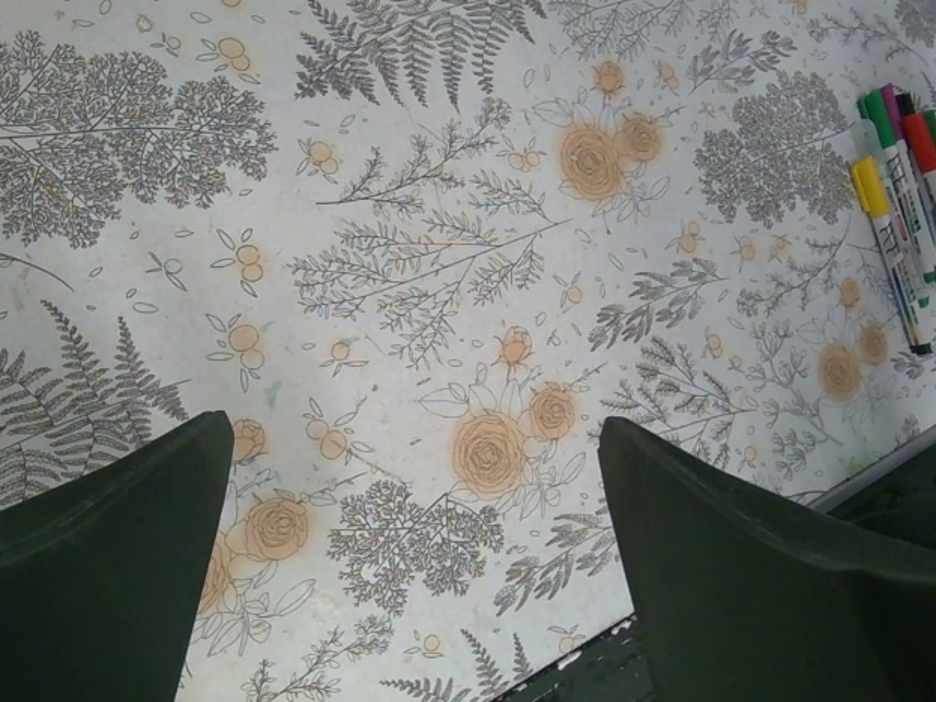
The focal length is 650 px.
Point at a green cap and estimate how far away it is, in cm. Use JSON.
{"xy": [873, 104], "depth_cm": 44.7}
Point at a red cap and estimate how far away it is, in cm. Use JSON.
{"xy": [914, 122], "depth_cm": 44.5}
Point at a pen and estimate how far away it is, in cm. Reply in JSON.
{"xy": [864, 176], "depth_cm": 43.9}
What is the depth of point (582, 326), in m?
0.345
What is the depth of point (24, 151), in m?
0.254
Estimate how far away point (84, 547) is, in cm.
8.4
